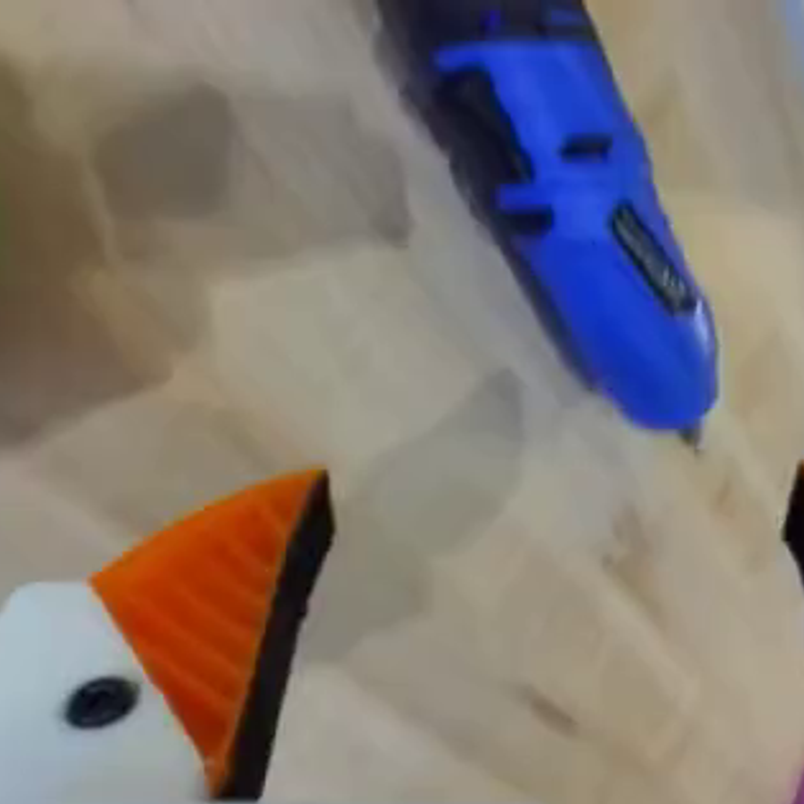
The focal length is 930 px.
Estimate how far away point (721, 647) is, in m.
0.45
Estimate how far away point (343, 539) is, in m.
0.28
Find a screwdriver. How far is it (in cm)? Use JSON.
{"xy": [570, 218], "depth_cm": 25.4}
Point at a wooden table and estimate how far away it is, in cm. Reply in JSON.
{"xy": [353, 384], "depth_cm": 26.7}
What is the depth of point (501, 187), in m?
0.25
